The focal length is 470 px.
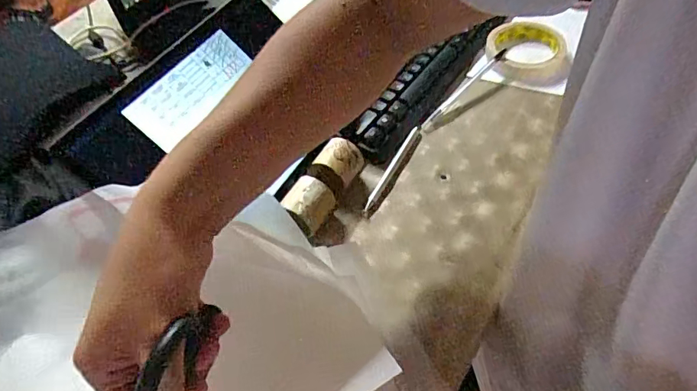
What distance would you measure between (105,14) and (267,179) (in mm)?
626

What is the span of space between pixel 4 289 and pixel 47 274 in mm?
36

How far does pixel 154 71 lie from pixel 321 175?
0.18 m

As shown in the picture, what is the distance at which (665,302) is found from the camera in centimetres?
26.4

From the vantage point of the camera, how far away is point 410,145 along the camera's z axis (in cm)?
52.9

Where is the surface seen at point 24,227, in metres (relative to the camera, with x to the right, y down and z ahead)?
(-0.268, 0.027, 0.391)

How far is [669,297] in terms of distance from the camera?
0.26 meters

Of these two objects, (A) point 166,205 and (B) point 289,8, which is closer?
(A) point 166,205

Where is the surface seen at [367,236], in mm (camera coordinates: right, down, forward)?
(19, 39, 454)

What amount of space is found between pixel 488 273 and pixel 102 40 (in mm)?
637

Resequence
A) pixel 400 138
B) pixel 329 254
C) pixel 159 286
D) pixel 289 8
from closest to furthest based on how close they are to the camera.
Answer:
1. pixel 159 286
2. pixel 329 254
3. pixel 400 138
4. pixel 289 8

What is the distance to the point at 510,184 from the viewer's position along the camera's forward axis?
18.79 inches

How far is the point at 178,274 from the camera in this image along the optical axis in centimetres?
24.9

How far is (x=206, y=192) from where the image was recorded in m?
0.28

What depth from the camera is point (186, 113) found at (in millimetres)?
425

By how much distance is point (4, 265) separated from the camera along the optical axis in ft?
1.27

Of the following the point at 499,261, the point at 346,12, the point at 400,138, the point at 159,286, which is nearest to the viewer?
the point at 159,286

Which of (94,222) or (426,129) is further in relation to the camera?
(426,129)

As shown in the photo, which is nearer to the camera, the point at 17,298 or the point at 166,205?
the point at 166,205

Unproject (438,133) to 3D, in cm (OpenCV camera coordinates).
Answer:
(10.3, -7.1, 54.1)

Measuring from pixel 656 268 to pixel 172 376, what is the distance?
262mm

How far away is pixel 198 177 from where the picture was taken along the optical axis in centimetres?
27.7

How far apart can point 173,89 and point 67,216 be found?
0.14 meters
